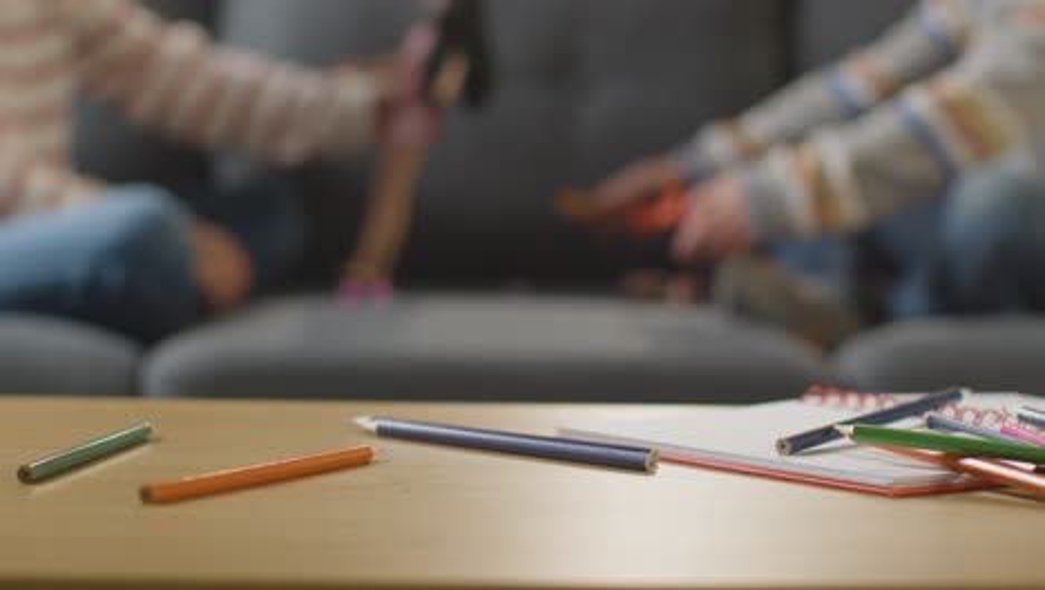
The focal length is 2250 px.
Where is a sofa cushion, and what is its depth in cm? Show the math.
Location: (478, 356)
Opposite edges: (150, 356), (813, 356)
Apparent size = 813 - 150 = 663 px
True size ~ 55.5 cm
Depth = focal length * true size / apparent size = 2250 * 55.5 / 663 = 188.3 cm
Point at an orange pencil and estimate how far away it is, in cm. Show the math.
Location: (253, 474)
Opposite edges: (141, 497), (371, 454)
Apparent size = sqrt((371 - 141)**2 + (497 - 454)**2) = 234 px
True size ~ 12.0 cm
Depth = focal length * true size / apparent size = 2250 * 12.0 / 234 = 115.4 cm
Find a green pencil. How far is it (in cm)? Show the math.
Location: (83, 454)
Opposite edges: (18, 477), (150, 430)
Apparent size = sqrt((150 - 18)**2 + (477 - 430)**2) = 140 px
True size ~ 7.4 cm
Depth = focal length * true size / apparent size = 2250 * 7.4 / 140 = 118.9 cm
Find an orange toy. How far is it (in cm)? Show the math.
Location: (630, 215)
Opposite edges: (557, 211), (684, 213)
Apparent size = sqrt((684 - 557)**2 + (213 - 211)**2) = 127 px
True size ~ 13.7 cm
Depth = focal length * true size / apparent size = 2250 * 13.7 / 127 = 242.7 cm
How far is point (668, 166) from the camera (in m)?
2.463
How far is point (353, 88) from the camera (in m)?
2.458
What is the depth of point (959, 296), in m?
2.112
